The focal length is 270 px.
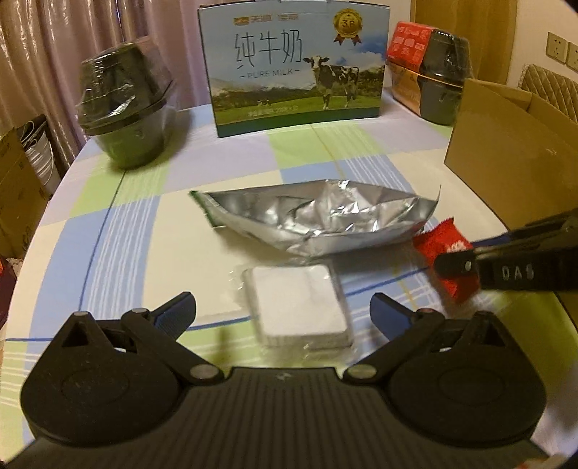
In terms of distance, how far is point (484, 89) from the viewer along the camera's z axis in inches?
8.30

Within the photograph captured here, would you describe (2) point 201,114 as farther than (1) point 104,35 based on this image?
No

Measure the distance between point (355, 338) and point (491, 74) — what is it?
0.95 metres

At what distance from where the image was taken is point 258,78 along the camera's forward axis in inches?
13.03

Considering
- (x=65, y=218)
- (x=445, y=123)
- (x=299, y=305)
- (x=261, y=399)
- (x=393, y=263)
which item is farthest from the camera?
(x=445, y=123)

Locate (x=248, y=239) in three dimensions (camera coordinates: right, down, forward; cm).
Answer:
(-3.4, 0.7, 24.8)

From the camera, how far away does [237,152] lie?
0.35m

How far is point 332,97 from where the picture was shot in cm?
38.0

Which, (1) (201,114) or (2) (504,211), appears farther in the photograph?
(1) (201,114)

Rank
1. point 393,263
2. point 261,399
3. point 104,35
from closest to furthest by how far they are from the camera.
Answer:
point 261,399 < point 393,263 < point 104,35

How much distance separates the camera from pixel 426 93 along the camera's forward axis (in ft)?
1.26

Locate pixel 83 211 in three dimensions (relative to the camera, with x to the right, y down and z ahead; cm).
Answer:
(-26.9, -2.6, 28.7)

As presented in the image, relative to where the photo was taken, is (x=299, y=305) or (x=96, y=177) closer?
(x=299, y=305)

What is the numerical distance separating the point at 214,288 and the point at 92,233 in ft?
0.59

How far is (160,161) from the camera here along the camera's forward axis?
1.150ft

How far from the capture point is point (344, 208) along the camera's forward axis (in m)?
0.20

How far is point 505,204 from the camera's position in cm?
23.5

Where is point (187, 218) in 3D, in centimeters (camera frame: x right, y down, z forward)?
(-10.2, -1.3, 27.0)

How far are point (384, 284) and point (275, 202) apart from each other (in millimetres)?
112

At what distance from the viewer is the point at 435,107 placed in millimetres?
394

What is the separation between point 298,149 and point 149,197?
20.3 cm

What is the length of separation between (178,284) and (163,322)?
11.8cm

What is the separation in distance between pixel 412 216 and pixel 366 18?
320 mm
